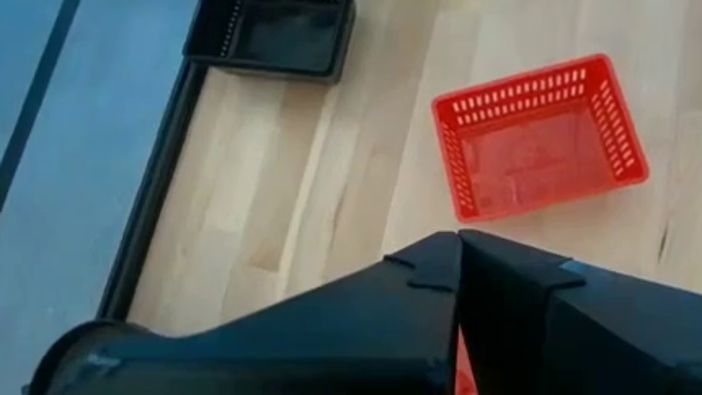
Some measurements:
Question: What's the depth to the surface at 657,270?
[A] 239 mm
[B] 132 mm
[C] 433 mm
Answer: C

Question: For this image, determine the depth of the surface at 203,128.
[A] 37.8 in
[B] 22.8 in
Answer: B

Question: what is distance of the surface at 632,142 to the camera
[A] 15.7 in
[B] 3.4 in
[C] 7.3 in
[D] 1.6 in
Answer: A

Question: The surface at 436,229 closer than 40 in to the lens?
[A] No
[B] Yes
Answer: B

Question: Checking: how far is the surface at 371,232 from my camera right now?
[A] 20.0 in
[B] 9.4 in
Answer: A

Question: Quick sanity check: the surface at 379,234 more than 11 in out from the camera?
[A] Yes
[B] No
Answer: A

